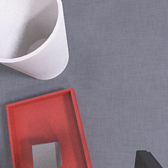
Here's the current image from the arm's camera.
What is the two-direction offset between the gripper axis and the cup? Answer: That's 1.5 inches left and 2.7 inches up.
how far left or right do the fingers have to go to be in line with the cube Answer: About 0.4 inches left.
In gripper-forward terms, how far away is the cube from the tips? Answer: The cube: 1.7 inches.
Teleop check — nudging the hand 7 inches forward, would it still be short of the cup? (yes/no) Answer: no
